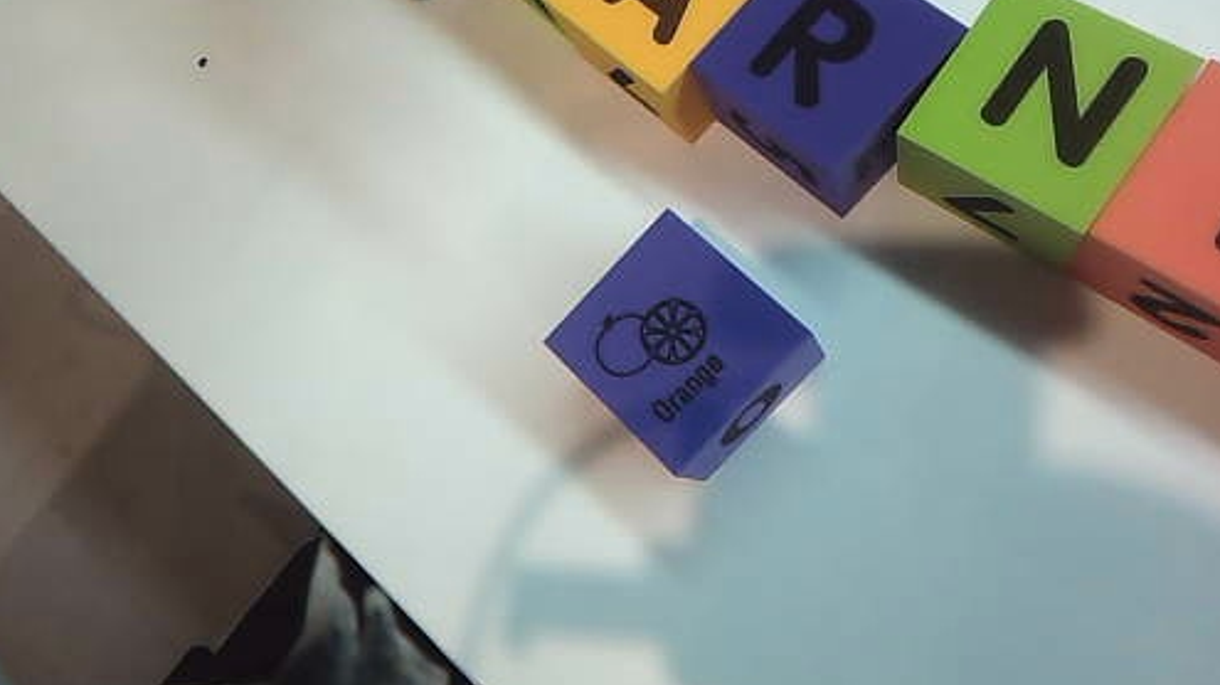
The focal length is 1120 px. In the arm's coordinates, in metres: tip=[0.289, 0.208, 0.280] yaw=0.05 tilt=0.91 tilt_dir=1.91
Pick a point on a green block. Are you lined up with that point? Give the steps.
Green block: at (1041, 114)
Where the gripper would land if lowered vertically: (746, 586)
Gap right in the image ≈ 0.087 m
Gap up in the image ≈ 0.117 m
Image right, in the arm's axes = (cos(yaw), sin(yaw)) = (cos(0.05), sin(0.05)) = (0.999, 0.050)
Image up, in the arm's axes = (-sin(yaw), cos(yaw)) = (-0.050, 0.999)
Move = gap right · image right + gap up · image up = 0.087 · (0.999, 0.050) + 0.117 · (-0.050, 0.999) = (0.081, 0.121) m
New position = tip + move = (0.289, 0.208) + (0.081, 0.121) = (0.370, 0.329) m
Distance to move = √(0.081² + 0.121²) = 0.146 m
Lined up (within 0.02 m)? 0.146 ≥ 0.02, so no
